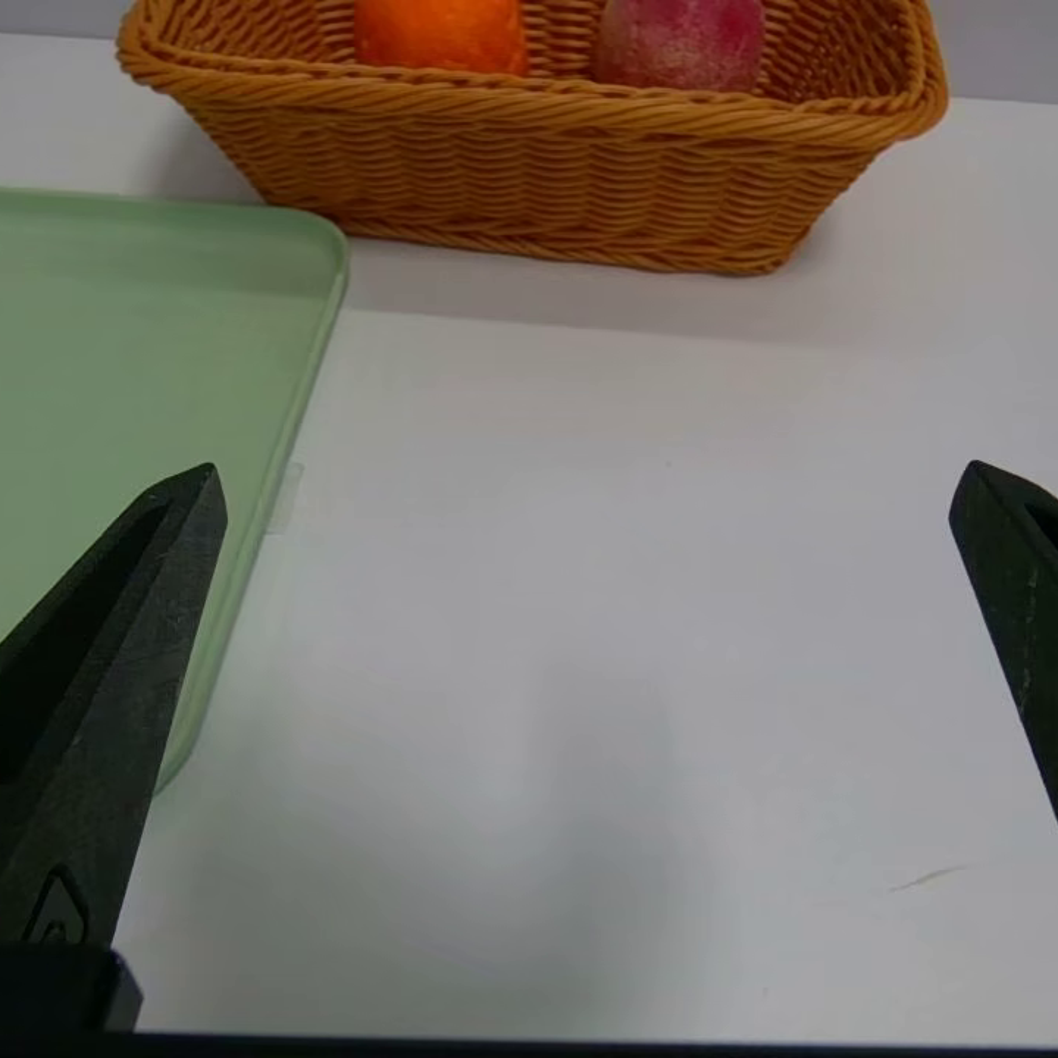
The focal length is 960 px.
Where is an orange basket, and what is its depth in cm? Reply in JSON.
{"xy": [563, 166], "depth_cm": 35.2}
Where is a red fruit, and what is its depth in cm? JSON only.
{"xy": [675, 41], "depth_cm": 39.0}
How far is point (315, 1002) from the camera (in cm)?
22.1
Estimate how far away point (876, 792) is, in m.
0.258
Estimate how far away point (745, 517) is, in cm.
32.0
